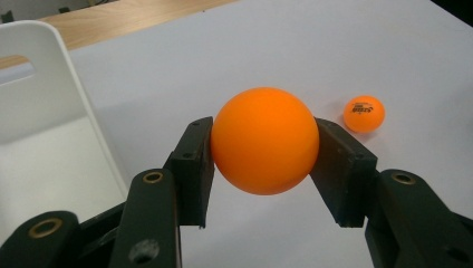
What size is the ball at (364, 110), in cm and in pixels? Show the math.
Real size ≈ 3.7 cm
Edges: (364, 96), (364, 132)
Size in pixels = 132 - 96 = 36 px
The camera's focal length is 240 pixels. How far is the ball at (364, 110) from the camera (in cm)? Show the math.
Depth = focal length · real size / size in pixels = 240 · 3.7 / 36 = 24.7 cm
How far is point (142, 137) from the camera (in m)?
0.240
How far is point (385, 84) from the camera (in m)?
0.318
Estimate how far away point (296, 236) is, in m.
0.209
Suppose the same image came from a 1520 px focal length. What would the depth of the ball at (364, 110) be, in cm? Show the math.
Depth = focal length · real size / size in pixels = 1520 · 3.7 / 36 = 156.2 cm
